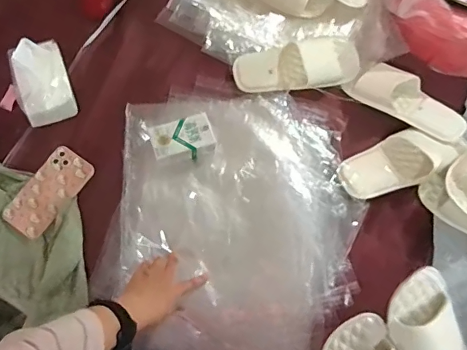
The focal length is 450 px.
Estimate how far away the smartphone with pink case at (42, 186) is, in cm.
79.4
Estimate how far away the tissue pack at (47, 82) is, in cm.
82.4
